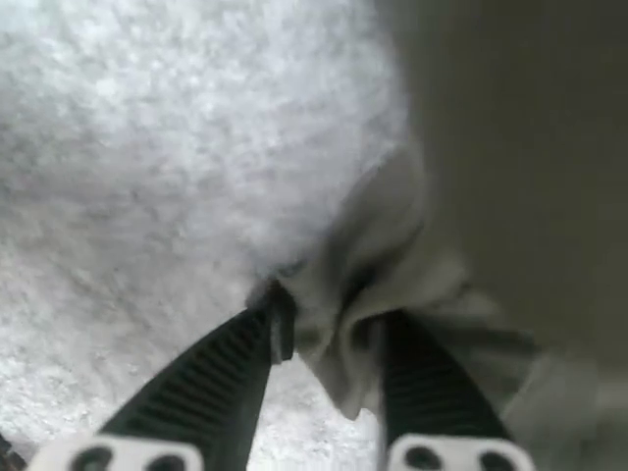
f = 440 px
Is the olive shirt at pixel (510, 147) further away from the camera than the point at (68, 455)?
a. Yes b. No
a
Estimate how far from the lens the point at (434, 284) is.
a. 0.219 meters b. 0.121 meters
b
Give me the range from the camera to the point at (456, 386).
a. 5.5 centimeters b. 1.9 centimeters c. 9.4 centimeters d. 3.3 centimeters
c
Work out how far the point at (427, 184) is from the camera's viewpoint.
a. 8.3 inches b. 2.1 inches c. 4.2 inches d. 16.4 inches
c
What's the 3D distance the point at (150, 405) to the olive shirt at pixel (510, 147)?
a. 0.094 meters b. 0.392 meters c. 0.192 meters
a
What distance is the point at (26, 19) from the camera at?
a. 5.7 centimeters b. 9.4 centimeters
b
